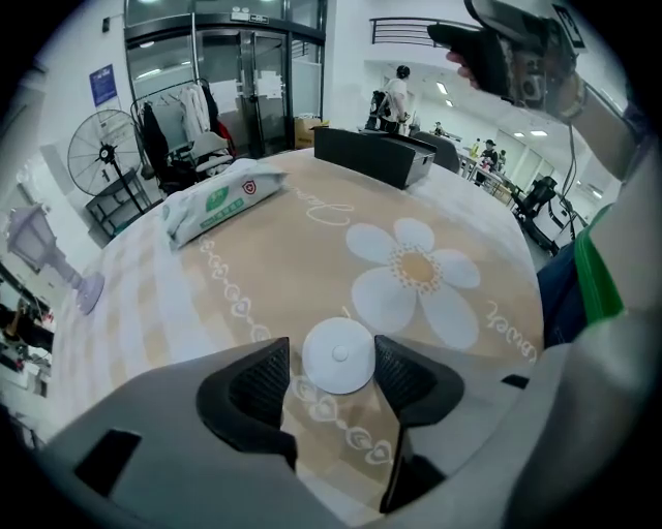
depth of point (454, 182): 0.382 m
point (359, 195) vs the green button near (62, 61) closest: Not visible
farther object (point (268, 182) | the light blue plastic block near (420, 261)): Not in view
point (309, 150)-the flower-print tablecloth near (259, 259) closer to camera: The flower-print tablecloth near (259, 259)
